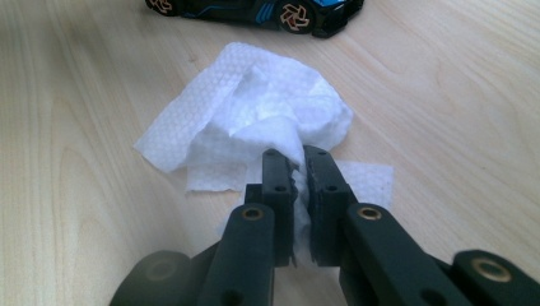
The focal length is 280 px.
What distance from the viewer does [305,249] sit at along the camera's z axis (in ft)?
0.279

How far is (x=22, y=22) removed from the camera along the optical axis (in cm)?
20.4

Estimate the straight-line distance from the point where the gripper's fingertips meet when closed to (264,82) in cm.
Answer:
4.0

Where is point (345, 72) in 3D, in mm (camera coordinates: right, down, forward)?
(40, -42, 144)

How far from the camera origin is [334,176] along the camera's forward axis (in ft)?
0.256

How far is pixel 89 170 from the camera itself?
13.2cm

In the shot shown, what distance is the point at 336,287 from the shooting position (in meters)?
0.096

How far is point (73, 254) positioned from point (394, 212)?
0.131 m

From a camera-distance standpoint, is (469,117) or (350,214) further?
(469,117)

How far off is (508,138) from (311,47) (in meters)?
0.102

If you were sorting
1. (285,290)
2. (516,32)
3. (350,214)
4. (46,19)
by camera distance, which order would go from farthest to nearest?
1. (46,19)
2. (516,32)
3. (285,290)
4. (350,214)

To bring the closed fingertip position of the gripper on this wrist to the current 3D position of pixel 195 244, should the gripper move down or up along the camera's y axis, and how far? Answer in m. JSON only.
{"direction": "down", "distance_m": 0.030}

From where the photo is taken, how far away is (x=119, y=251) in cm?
11.1

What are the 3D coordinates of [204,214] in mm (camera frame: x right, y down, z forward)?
(-27, 26, 115)

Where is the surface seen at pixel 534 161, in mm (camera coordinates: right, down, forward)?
(106, 4, 110)

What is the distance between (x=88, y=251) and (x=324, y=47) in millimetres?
150

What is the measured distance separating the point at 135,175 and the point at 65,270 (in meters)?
0.045

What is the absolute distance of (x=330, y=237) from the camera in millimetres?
73

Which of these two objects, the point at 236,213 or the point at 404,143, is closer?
the point at 236,213

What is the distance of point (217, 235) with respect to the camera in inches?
4.33

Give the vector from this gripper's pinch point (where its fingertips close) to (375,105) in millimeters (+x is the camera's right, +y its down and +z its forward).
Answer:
(42, -29, 19)

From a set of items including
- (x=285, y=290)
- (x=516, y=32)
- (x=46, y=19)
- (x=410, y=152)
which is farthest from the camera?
(x=46, y=19)

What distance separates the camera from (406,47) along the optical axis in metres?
0.147

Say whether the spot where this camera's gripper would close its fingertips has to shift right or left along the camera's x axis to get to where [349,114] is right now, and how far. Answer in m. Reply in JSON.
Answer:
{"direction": "right", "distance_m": 0.025}

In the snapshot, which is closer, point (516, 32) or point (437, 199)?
point (437, 199)

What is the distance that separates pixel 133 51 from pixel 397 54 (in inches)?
6.14

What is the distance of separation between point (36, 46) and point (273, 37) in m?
0.163
